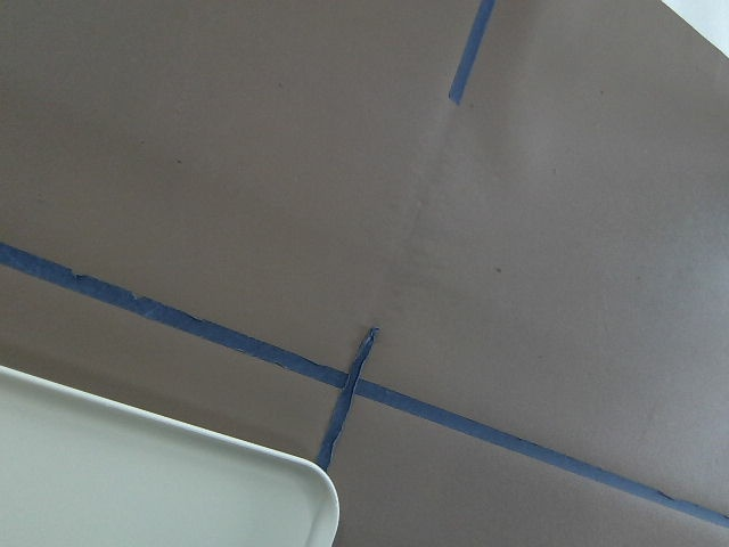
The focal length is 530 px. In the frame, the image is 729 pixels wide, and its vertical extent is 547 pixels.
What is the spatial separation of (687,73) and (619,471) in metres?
0.347

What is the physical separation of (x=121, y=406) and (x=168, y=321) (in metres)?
0.049

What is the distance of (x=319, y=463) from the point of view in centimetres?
31.8

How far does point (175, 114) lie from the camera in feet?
0.976

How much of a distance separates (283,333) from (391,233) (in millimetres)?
96

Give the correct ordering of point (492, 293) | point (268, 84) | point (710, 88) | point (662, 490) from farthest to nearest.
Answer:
point (710, 88)
point (662, 490)
point (492, 293)
point (268, 84)

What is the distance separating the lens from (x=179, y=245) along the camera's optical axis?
0.294 m

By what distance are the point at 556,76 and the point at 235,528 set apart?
0.384 m

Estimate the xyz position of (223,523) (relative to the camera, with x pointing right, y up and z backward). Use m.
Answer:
(-0.078, -0.136, -0.292)

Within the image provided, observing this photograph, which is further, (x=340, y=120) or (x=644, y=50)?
(x=644, y=50)

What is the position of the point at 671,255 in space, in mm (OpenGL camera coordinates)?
(259, 18, -447)

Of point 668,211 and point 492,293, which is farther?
point 668,211

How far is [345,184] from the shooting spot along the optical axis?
335mm

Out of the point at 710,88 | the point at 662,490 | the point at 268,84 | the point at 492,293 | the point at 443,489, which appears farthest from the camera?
the point at 710,88

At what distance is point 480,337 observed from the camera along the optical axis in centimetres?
36.8

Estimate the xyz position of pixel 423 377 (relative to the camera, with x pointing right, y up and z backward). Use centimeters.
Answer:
(3.8, -6.7, -34.9)

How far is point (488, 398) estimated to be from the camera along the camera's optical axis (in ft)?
1.208

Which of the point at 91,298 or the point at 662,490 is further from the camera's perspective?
the point at 662,490

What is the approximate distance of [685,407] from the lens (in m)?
0.444

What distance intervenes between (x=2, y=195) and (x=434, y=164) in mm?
251

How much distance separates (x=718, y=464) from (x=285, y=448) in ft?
1.269

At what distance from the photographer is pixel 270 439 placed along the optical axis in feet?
1.008

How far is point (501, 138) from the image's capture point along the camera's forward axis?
38.4 cm
